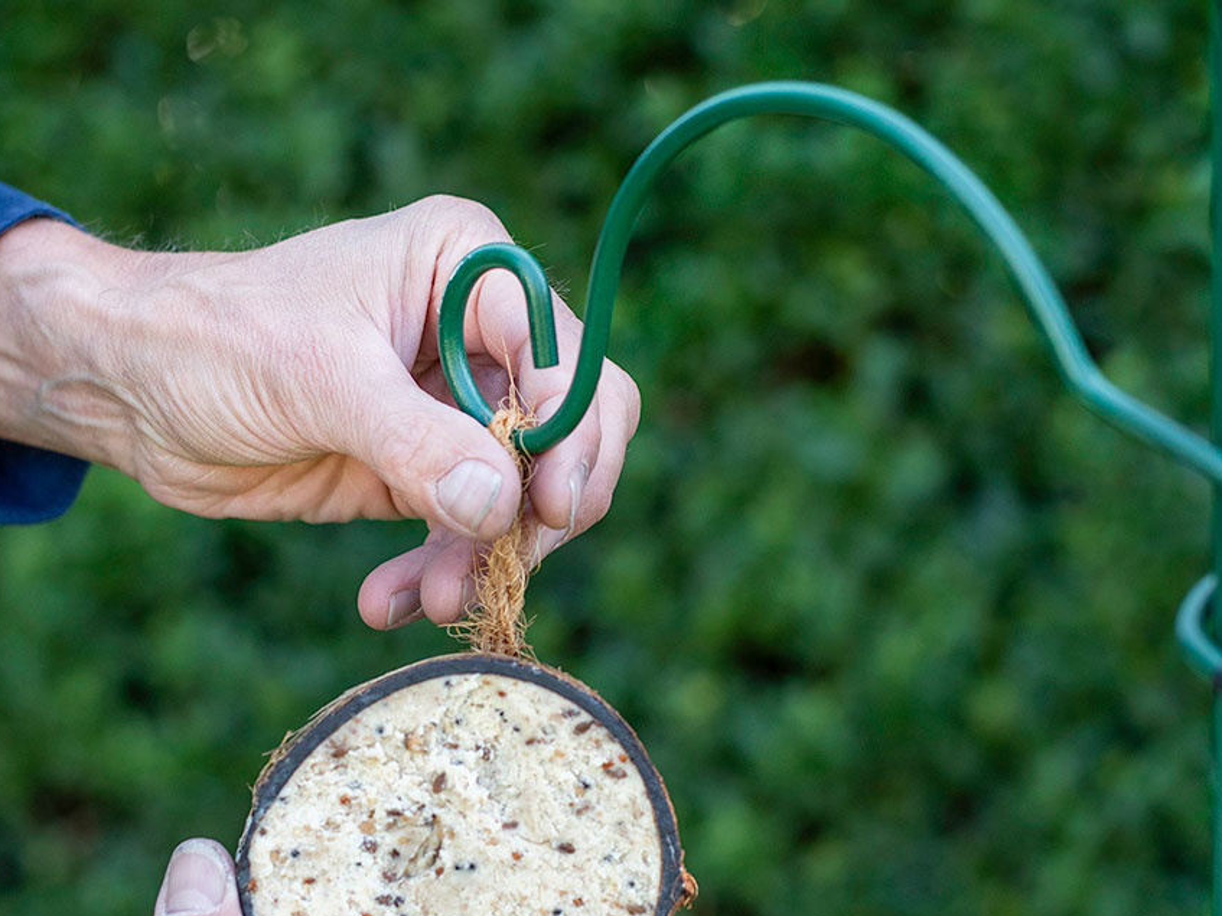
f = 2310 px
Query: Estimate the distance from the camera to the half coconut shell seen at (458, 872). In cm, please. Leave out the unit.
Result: 54.0
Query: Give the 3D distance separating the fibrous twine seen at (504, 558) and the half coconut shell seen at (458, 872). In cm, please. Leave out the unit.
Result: 7.4
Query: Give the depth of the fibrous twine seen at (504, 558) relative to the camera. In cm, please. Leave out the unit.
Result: 54.3
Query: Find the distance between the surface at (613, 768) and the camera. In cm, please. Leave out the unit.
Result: 53.8
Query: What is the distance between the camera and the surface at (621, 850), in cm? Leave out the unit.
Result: 54.1
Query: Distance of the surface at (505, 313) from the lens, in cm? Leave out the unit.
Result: 58.0
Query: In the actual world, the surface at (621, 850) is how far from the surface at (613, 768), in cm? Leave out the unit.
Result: 2.0
